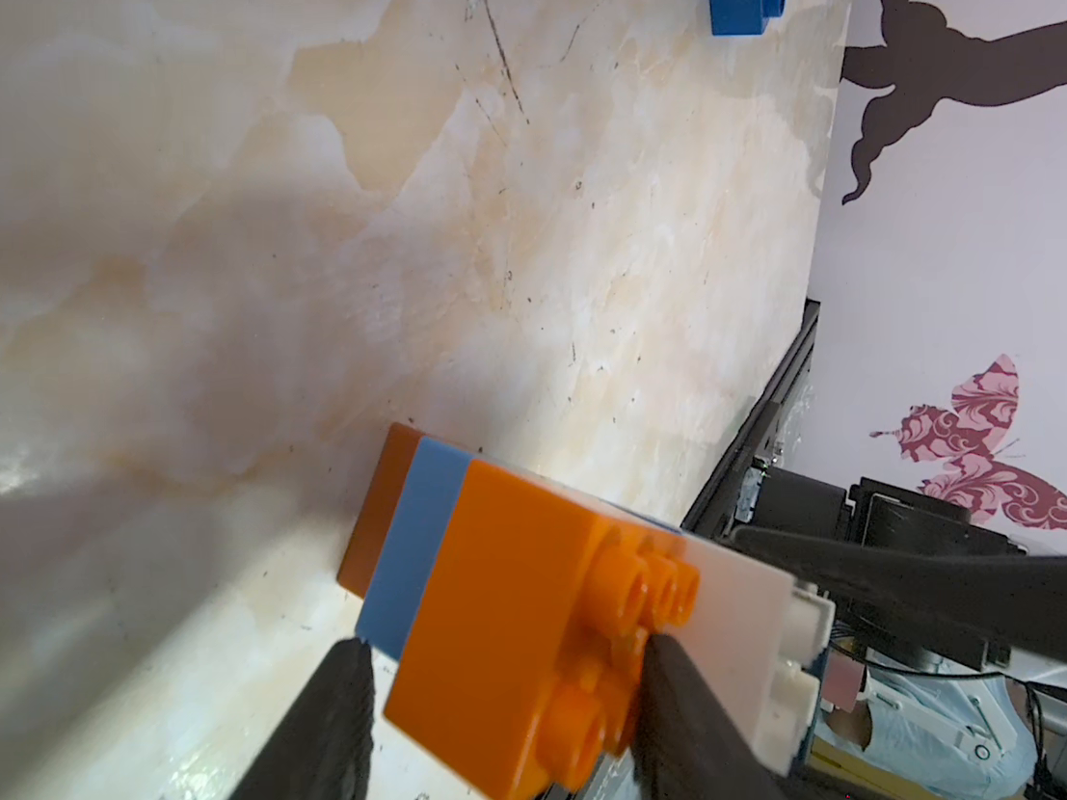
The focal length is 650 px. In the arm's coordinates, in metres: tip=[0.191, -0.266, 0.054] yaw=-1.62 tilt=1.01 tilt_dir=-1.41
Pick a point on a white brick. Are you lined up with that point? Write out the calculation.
White brick: pixel (755, 639)
Where the gripper would land if it went straight down: (308, 576)
Offset right in the image ≈ 0.028 m
Offset up in the image ≈ -0.001 m
Image right, in the arm's axes = (cos(yaw), sin(yaw)) = (cos(-1.62), sin(-1.62)) = (-0.049, -0.999)
Image up, in the arm's axes = (-sin(yaw), cos(yaw)) = (0.999, -0.049)
Move = offset right × image right + offset up × image up = 0.028 × (-0.049, -0.999) + (-0.001) × (0.999, -0.049) = (-0.002, -0.028) m
New position = tip + move = (0.191, -0.266) + (-0.002, -0.028) = (0.189, -0.294) m
Length of the move = √((-0.002)² + (-0.028)²) = 0.028 m
Lined up (within 0.02 m)? 0.028 ≥ 0.02, so no
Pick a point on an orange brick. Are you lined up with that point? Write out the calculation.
Orange brick: pixel (496, 639)
Where the gripper would land if it went straight down: (308, 576)
Offset right in the image ≈ -0.014 m, after correcting for the viewing angle (in raw pixels, the point is right of the landing spot)
Offset up in the image ≈ 0.021 m, after correcting for the viewing angle (in raw pixels, the point is below the landing spot)
Image right, in the arm's axes = (cos(yaw), sin(yaw)) = (cos(-1.62), sin(-1.62)) = (-0.049, -0.999)
Image up, in the arm's axes = (-sin(yaw), cos(yaw)) = (0.999, -0.049)
Move = offset right × image right + offset up × image up = -0.014 × (-0.049, -0.999) + 0.021 × (0.999, -0.049) = (0.022, 0.013) m
New position = tip + move = (0.191, -0.266) + (0.022, 0.013) = (0.213, -0.253) m
Length of the move = √(0.022² + 0.013²) = 0.026 m
Lined up (within 0.02 m)? 0.026 ≥ 0.02, so no
